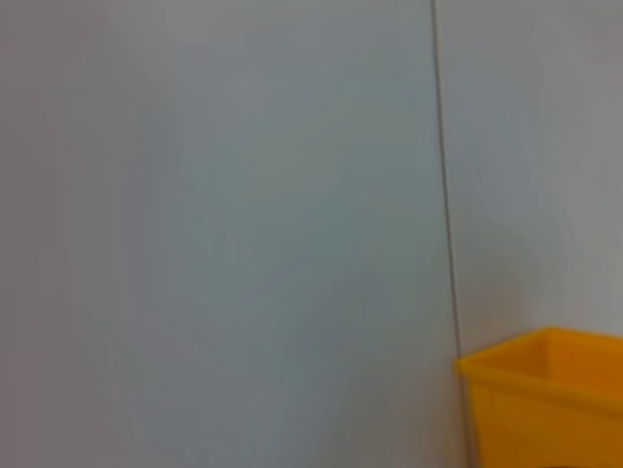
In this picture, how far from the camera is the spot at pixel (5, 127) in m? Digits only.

0.379

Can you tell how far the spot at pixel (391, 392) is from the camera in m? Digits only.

0.562

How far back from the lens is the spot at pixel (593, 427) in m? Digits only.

0.494

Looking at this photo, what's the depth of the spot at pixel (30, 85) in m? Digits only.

0.385

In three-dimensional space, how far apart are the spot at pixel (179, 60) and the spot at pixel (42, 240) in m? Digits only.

0.147

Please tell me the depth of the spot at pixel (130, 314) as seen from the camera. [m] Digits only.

0.425

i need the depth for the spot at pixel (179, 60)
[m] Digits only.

0.438

